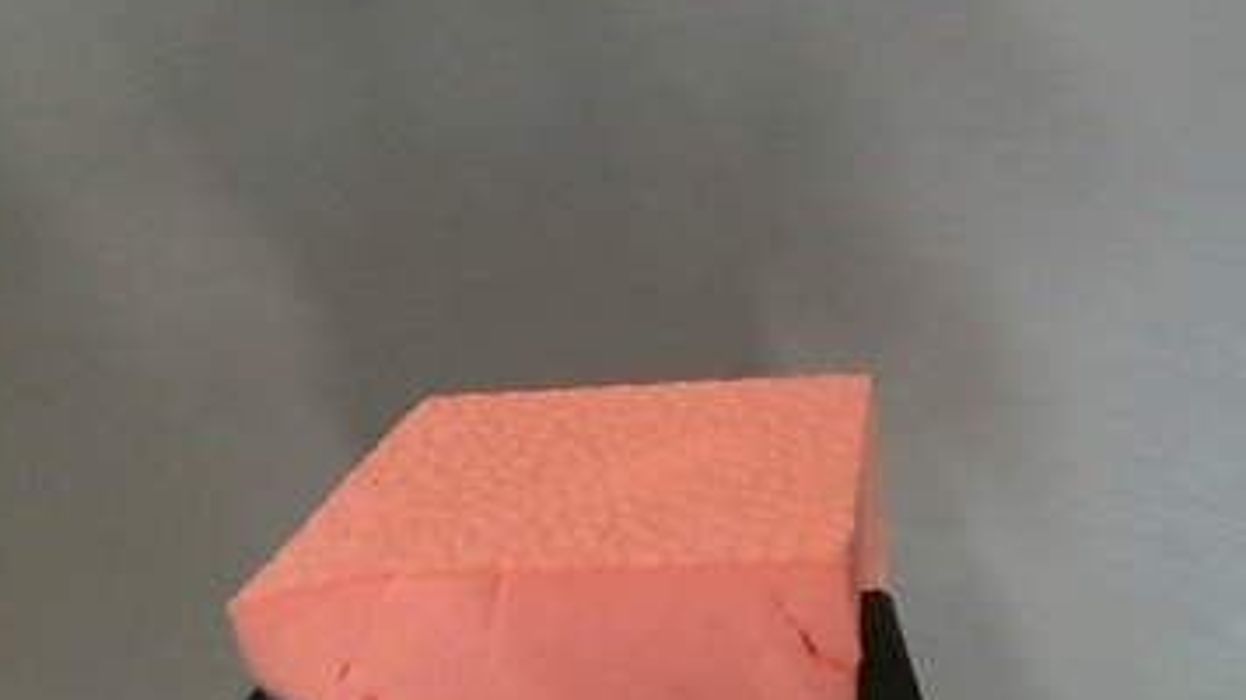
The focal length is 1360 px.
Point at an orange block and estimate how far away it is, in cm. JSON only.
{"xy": [558, 635], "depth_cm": 12.2}
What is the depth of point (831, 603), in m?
0.120
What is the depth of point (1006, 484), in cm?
22.4
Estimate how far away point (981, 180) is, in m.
0.225
